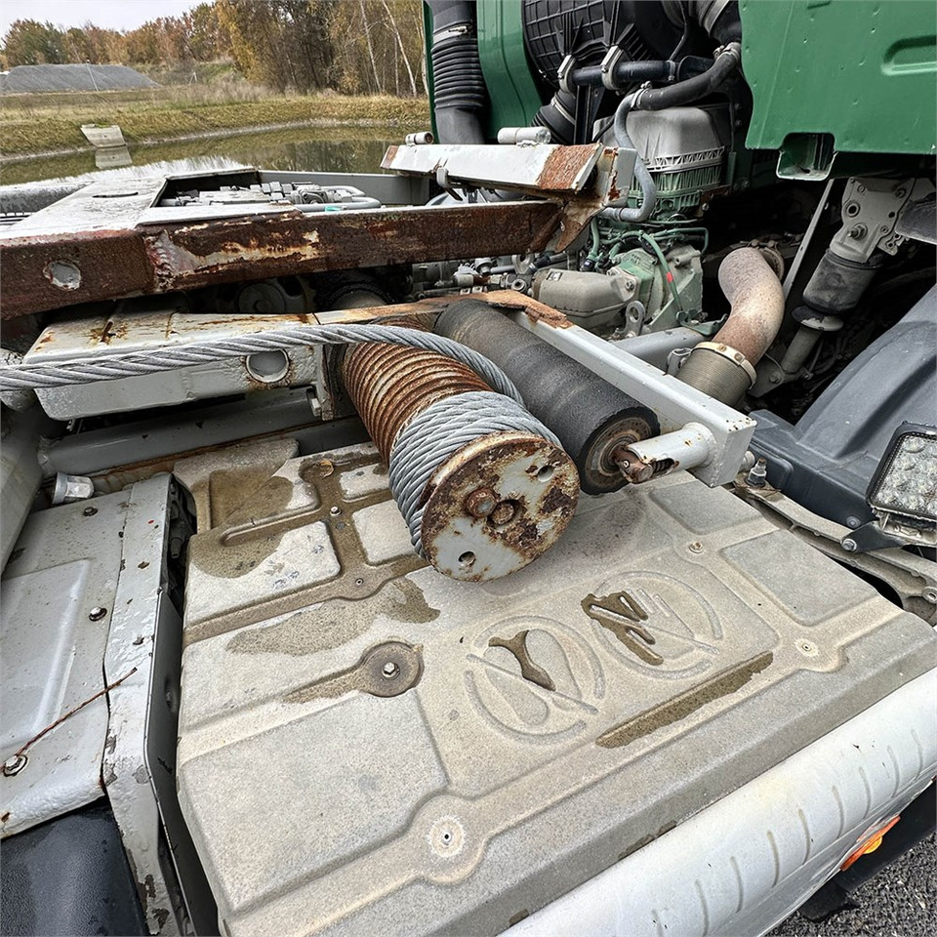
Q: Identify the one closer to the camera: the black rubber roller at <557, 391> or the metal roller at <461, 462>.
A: the metal roller
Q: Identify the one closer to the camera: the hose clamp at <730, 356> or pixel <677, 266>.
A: the hose clamp at <730, 356>
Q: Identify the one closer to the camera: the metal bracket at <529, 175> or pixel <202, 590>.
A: pixel <202, 590>
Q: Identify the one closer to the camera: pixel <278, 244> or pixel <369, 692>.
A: pixel <369, 692>
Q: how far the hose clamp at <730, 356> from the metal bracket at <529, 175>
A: 55.4 centimetres
